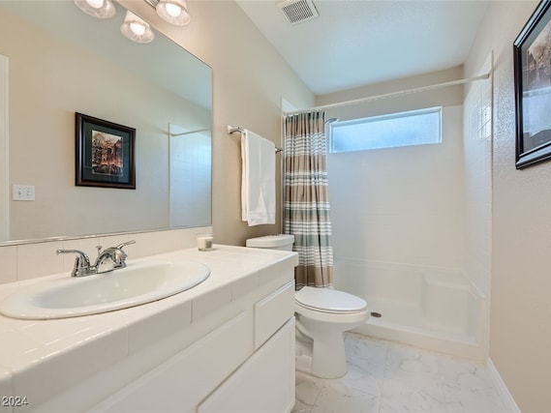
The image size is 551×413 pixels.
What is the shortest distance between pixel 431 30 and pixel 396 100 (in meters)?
0.74

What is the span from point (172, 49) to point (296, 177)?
126cm

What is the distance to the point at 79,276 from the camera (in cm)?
82

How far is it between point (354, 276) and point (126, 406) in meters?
2.47

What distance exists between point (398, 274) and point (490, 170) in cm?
132

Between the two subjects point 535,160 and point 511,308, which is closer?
point 535,160

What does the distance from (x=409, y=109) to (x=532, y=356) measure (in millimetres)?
2219

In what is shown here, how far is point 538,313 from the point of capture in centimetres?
98

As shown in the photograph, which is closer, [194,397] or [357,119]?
[194,397]

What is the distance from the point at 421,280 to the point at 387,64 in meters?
2.07

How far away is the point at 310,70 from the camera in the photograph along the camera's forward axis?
2449mm

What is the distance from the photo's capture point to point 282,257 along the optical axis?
1.10 m

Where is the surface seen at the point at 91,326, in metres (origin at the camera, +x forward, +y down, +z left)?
(0.49, 0.23, 0.35)

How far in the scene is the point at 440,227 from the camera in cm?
237

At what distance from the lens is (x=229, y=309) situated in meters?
0.79

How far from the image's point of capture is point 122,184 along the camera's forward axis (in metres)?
1.08

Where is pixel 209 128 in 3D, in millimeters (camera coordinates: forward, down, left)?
(1485, -464, 386)

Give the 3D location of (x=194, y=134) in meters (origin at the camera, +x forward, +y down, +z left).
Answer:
(1.39, -0.40, 0.45)

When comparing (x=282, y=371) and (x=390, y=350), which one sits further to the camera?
(x=390, y=350)

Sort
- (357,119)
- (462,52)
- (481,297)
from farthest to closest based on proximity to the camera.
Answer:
(357,119) → (462,52) → (481,297)

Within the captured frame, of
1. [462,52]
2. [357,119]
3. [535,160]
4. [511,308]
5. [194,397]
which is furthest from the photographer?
[357,119]

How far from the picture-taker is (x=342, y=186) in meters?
2.83

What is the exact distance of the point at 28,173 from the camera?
805 mm
